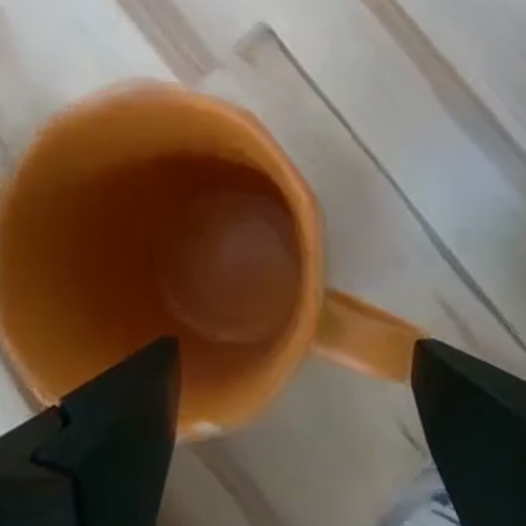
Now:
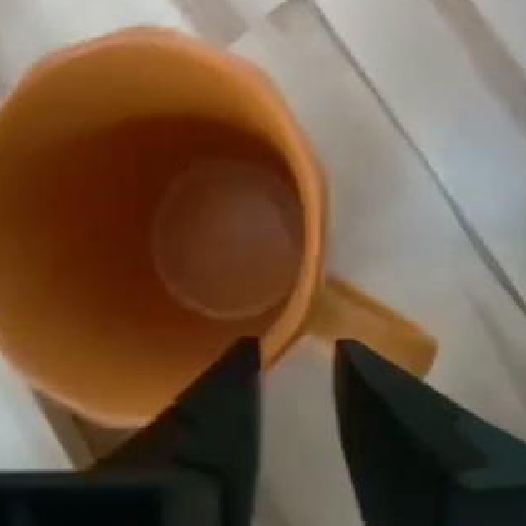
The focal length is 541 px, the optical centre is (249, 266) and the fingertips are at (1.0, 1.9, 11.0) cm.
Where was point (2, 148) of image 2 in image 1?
[24, 199]
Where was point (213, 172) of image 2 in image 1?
[212, 204]
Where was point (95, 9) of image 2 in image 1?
[75, 52]
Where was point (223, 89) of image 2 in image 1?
[220, 130]
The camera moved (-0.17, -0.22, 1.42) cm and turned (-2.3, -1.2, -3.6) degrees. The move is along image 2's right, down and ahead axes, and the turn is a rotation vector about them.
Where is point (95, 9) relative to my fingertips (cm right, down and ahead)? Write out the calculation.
Same point in image 1: (75, 52)
Lens distortion: small
Without the rotation = (75, 52) rotated by (2.3, 1.2, 3.6) degrees = (99, 18)
Parallax in y = 18 − 9 = 9 px, too small to triangulate
Depth ≈ 22.2 cm
Right of the camera ≈ -6.4 cm
Down from the camera ≈ -10.7 cm
From the fingertips = (right, down, depth) − fingertips = (-6.4, -10.7, 22.2) − (1.0, 1.9, 11.0) = (-7.4, -12.6, 11.2) cm
Between the fingers? no
